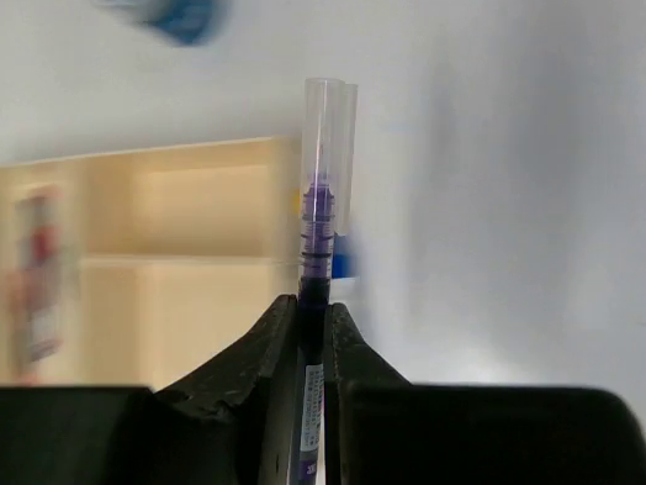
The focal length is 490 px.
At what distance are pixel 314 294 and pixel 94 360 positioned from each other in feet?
0.906

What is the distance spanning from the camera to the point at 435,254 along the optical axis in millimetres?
322

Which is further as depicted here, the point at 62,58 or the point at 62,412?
the point at 62,58

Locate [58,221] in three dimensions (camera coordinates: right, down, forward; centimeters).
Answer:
(-25.0, -2.0, 45.9)

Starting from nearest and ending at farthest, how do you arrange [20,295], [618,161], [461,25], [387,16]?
[618,161]
[461,25]
[387,16]
[20,295]

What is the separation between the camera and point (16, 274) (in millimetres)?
460

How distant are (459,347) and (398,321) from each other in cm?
4.3

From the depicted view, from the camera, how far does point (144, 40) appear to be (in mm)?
427

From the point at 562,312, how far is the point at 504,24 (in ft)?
0.605

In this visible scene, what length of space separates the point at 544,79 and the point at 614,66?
38 mm

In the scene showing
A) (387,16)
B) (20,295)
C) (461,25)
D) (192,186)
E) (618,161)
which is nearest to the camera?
(618,161)

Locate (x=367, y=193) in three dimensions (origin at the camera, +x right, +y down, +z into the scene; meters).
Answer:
(0.032, -0.034, 0.342)

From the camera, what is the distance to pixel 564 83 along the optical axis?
0.959 feet

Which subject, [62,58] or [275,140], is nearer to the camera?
[275,140]

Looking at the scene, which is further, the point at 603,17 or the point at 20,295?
the point at 20,295

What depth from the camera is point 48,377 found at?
18.33 inches

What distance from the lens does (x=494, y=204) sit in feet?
1.009

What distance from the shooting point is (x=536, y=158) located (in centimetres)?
29.8

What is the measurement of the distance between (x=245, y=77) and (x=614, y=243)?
0.286m

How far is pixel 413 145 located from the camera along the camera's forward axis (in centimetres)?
32.9

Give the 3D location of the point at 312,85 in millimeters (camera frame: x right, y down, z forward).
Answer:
(-8, -115, 359)

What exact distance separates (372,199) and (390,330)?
0.301 feet

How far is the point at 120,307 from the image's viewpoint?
0.368 meters
